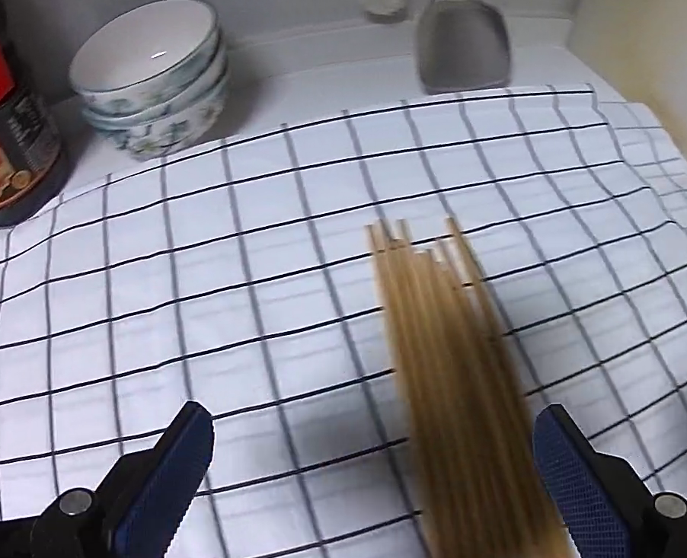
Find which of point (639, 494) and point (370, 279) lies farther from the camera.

point (370, 279)

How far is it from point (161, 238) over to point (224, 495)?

0.171 m

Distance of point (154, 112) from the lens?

0.284 m

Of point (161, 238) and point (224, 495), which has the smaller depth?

point (224, 495)

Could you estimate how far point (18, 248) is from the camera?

0.296 m

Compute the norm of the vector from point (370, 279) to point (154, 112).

0.184 m

